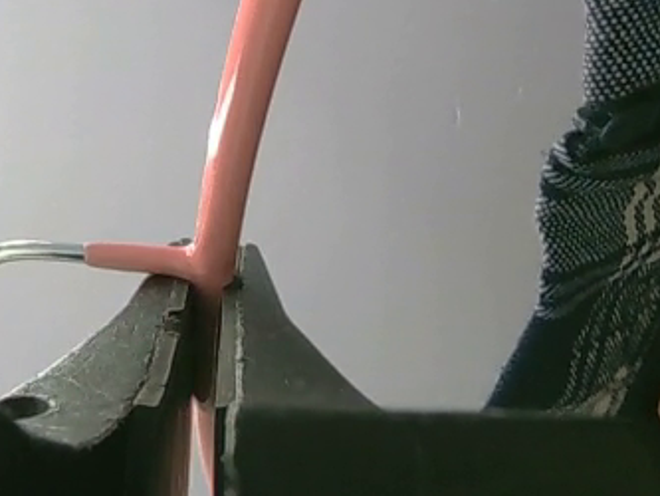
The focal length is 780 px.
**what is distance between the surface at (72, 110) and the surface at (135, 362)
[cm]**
63.6

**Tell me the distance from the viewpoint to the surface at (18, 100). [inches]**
26.7

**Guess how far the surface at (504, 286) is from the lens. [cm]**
67.6

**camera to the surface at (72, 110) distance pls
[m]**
0.673

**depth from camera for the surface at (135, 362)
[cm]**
8.8

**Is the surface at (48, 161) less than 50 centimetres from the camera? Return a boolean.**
False

